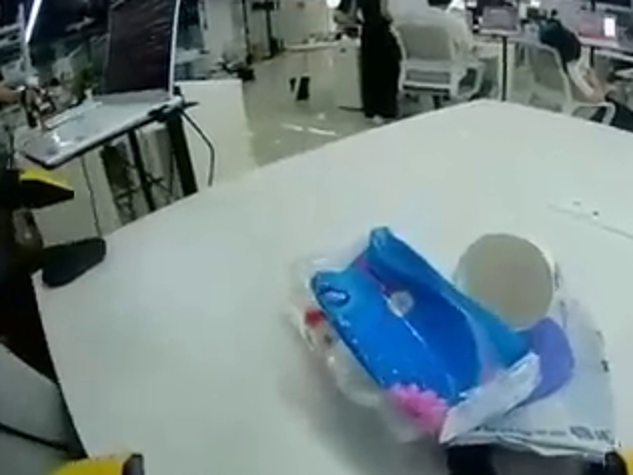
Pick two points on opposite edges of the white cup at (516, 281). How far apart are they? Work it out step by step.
True size ≈ 6.9 cm
Edge pixels: (469, 247), (549, 304)
Size in pixels = √((549 − 469)² + (304 − 247)²) = 98 px
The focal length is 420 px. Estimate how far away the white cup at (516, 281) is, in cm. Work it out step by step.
Distance from the camera = focal length × true size / size in pixels = 420 × 6.9 / 98 = 29.6 cm
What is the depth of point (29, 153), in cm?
55.0
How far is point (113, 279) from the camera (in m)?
0.434
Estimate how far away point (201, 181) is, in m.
2.000
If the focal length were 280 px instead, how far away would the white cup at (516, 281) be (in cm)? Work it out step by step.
Distance from the camera = focal length × true size / size in pixels = 280 × 6.9 / 98 = 19.7 cm
